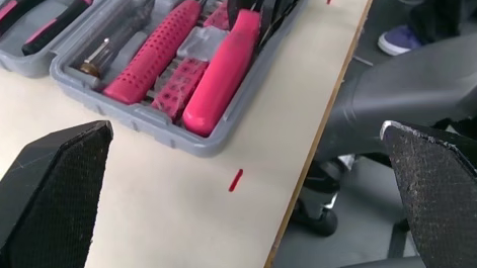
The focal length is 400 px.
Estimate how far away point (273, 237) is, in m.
0.20
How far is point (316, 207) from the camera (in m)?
0.75
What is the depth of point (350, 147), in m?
0.50
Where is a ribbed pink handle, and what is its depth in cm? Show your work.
Position in the image: (153, 58)
Edge pixels: (145, 42), (168, 62)
Apparent size = √((168 - 145)² + (62 - 42)²) = 30 px
True size ≈ 2.0 cm
Distance = focal length · true size / apparent size = 400 · 2.0 / 30 = 26.7 cm
